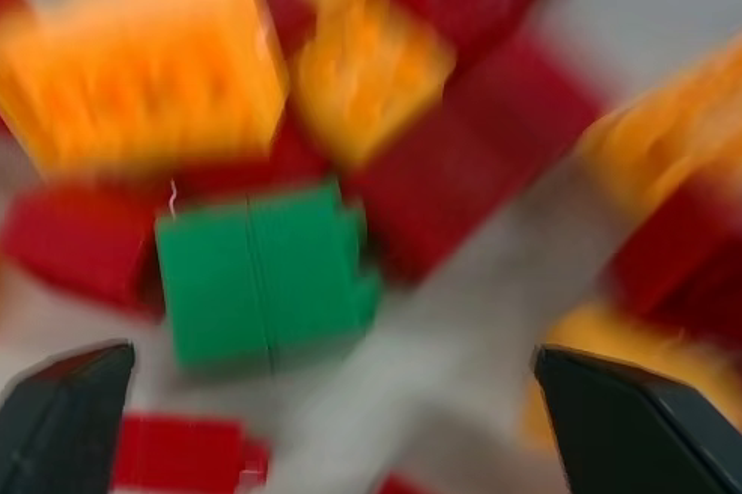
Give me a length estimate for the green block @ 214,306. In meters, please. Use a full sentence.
The estimate for the length of the green block @ 214,306 is 0.031 metres.
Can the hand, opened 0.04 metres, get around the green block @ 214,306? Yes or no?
Yes.
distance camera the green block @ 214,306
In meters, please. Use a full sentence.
Along the camera's viewing axis, the green block @ 214,306 is 0.120 metres out.
